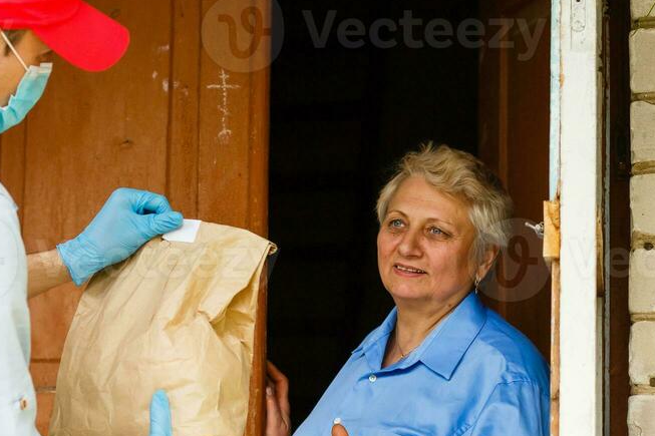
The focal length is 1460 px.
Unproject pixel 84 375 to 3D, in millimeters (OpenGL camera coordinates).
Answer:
(-409, -265, -2446)

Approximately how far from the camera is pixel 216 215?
3.61m

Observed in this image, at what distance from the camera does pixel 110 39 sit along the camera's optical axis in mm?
2257

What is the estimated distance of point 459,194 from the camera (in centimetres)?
311

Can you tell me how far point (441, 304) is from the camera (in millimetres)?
3031

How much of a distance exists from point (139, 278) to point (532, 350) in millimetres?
831

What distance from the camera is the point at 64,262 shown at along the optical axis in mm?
2602

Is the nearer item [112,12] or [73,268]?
[73,268]

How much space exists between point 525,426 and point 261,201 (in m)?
1.15

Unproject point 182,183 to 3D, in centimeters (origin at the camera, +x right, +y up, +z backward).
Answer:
(-36, 8, -364)

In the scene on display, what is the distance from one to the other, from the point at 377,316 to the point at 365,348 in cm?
317

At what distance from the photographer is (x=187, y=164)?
3650 millimetres

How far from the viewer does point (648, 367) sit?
2935 millimetres

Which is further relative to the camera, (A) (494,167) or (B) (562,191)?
(A) (494,167)

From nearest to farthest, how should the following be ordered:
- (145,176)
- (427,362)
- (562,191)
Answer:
(562,191)
(427,362)
(145,176)

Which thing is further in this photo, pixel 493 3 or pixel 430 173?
pixel 493 3

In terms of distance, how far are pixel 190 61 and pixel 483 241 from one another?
3.30 ft

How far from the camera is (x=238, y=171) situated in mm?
3620

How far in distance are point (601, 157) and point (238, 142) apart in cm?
109

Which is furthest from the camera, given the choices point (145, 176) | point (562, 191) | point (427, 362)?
point (145, 176)

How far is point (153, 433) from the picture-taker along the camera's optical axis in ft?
7.70

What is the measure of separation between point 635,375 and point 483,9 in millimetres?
1587

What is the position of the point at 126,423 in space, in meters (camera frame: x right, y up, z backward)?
(-0.33, -0.34, -2.38)
